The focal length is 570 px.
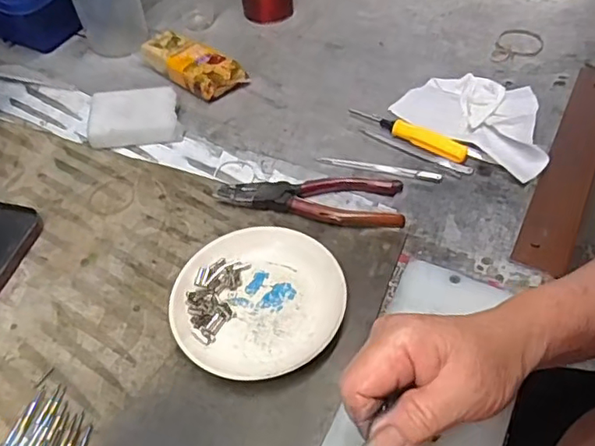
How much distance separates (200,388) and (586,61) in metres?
0.472

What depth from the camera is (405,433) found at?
252 mm

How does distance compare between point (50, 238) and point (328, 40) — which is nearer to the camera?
point (50, 238)

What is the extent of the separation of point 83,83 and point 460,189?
39.4 centimetres

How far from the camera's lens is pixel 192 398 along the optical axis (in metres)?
0.365

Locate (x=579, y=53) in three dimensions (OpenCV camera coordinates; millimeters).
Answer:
(277, -167, 556)

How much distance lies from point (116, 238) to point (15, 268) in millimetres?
79

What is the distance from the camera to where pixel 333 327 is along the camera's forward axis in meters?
0.372

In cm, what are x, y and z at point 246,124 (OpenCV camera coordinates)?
(-4.9, -9.4, 53.7)

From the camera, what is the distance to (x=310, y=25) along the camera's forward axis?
25.27 inches

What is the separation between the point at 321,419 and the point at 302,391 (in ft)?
0.074

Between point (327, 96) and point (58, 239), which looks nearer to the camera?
point (58, 239)

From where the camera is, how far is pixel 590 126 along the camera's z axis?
1.621ft

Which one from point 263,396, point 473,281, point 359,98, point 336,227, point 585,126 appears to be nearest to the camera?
point 263,396

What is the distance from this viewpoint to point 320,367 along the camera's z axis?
0.372m

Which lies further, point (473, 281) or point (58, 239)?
point (58, 239)

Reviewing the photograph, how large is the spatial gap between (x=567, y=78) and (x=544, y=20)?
9.7 centimetres

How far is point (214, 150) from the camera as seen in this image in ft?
1.687

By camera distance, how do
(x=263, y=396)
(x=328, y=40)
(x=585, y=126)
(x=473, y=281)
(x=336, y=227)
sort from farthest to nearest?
(x=328, y=40) > (x=585, y=126) > (x=336, y=227) > (x=473, y=281) > (x=263, y=396)

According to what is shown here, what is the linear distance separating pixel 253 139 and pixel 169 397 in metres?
0.250

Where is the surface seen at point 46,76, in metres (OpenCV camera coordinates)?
(-0.265, -0.155, 0.597)

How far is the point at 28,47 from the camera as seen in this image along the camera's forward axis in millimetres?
630

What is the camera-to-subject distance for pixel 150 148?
0.521 meters
